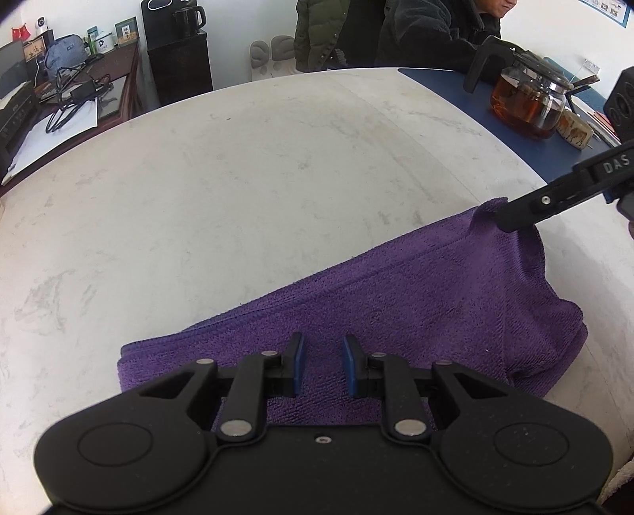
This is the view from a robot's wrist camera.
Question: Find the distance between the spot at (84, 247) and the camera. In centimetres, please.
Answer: 20.1 cm

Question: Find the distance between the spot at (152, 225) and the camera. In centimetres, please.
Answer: 21.7 cm

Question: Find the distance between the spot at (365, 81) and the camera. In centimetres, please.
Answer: 39.6 cm

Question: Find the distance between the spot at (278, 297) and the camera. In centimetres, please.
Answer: 18.3 cm

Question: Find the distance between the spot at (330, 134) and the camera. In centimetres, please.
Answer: 29.6 cm

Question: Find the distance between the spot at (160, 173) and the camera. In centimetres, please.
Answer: 25.3 cm

